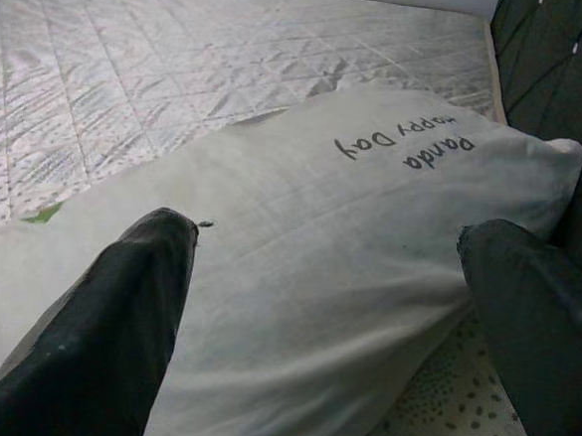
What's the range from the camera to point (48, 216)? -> Looks like 13.0in.
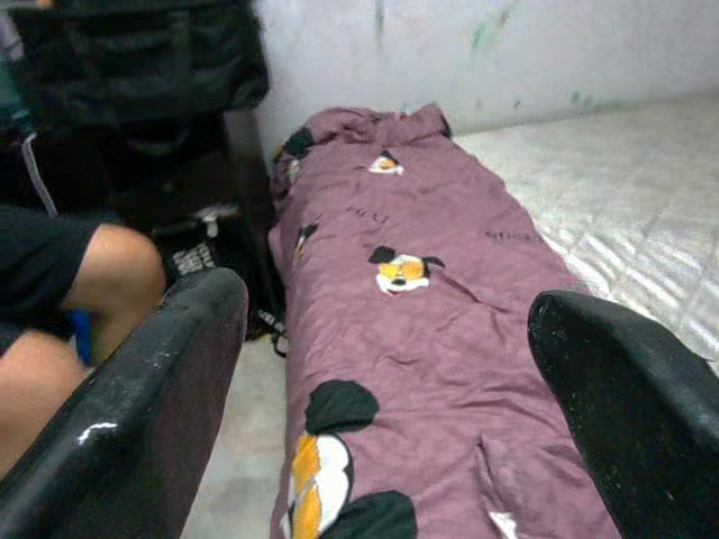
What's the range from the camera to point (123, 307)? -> Looks like 28.2in.
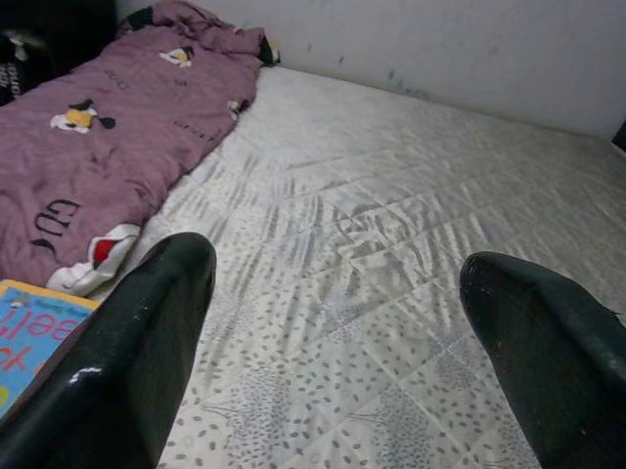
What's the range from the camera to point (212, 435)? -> Looks like 14.6in.
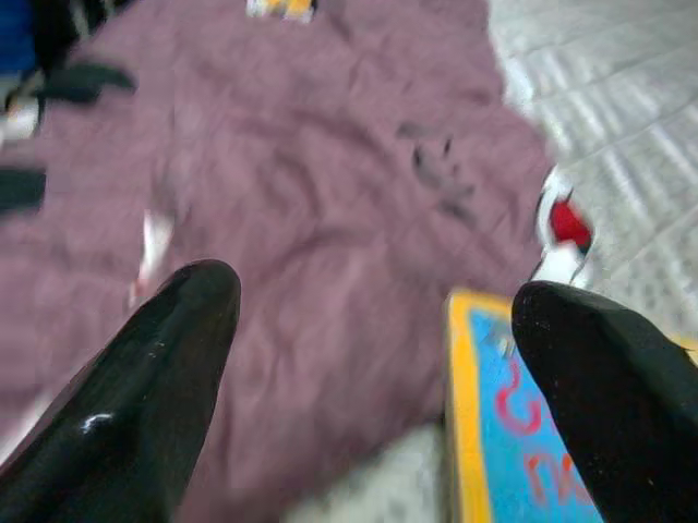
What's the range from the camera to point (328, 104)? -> Looks like 12.7in.
